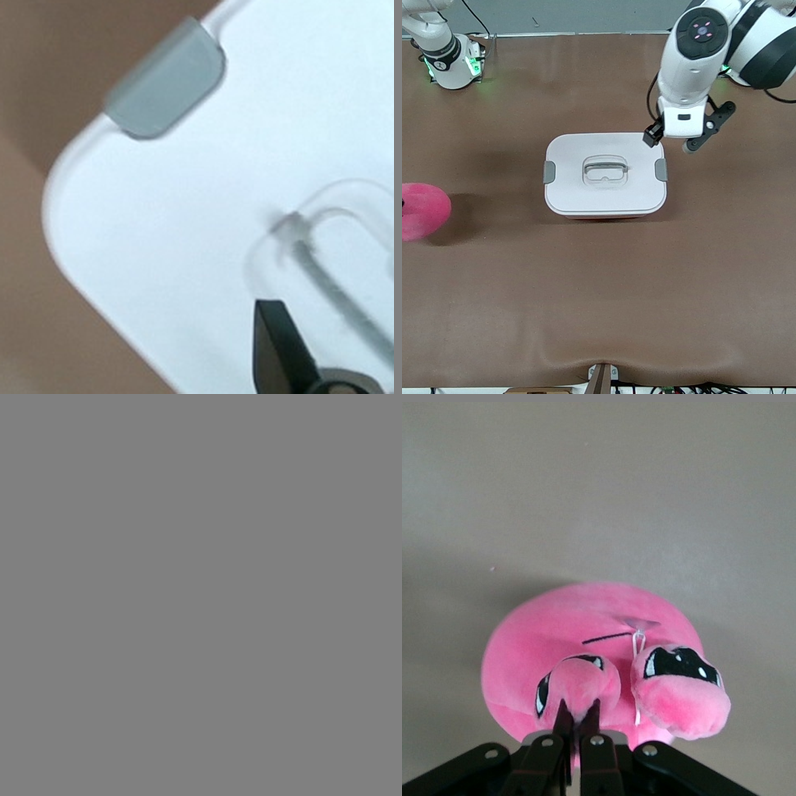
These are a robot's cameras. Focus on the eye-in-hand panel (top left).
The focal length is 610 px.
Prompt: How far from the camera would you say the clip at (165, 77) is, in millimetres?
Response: 302

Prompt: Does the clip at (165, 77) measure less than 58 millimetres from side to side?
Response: yes

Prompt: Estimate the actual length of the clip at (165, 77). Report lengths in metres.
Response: 0.066

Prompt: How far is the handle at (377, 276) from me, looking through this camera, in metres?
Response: 0.319

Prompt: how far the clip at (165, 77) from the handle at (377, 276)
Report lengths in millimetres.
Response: 156

